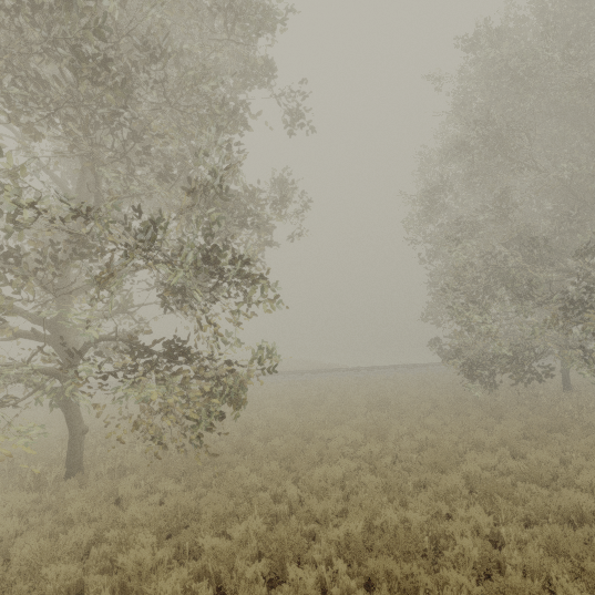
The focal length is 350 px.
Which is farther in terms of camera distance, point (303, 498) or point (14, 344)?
point (14, 344)

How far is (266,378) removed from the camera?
94.3 feet

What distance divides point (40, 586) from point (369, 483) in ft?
19.6

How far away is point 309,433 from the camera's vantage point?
12505 mm

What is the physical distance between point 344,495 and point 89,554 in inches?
201

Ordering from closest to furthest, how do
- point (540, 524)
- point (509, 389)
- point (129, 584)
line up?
point (129, 584) → point (540, 524) → point (509, 389)

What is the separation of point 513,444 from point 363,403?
22.4 ft

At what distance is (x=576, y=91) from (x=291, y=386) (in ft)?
65.0

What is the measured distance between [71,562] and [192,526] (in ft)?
6.59

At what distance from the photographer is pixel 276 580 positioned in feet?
18.8

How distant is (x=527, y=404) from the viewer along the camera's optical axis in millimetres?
15523

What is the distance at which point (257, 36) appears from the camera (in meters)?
7.50

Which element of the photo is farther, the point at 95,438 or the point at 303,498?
the point at 95,438

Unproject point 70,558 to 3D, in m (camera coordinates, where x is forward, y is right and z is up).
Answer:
(6.13, -3.89, -4.48)

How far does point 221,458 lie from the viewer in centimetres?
1016

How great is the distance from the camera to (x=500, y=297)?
14490mm

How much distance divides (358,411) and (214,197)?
12.0 metres

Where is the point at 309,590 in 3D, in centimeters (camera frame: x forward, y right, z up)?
(486, 16, -398)

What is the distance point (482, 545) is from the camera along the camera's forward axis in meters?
6.03

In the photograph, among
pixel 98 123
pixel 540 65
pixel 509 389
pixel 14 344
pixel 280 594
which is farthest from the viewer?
pixel 14 344

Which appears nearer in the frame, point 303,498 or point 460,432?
point 303,498

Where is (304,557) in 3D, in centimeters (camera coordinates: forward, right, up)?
(580, 11, -423)

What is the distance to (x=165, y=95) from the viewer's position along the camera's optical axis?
687cm
